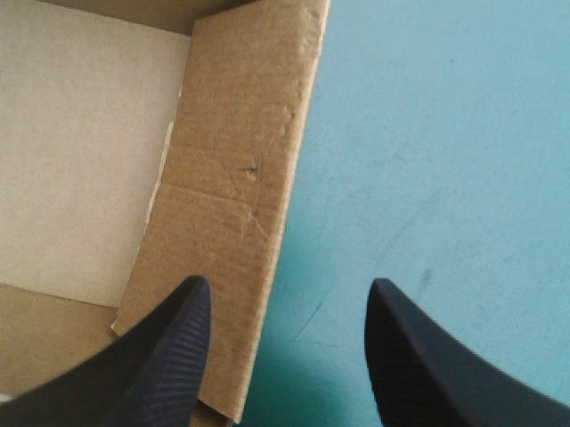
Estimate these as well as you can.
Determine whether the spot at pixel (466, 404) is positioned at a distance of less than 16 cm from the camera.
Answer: yes
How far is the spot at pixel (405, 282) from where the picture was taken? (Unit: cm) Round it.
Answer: 28 cm
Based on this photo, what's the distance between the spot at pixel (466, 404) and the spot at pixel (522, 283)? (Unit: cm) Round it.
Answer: 25 cm
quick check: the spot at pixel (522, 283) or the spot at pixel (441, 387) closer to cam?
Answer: the spot at pixel (441, 387)
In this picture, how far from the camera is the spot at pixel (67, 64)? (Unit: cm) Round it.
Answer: 27 cm
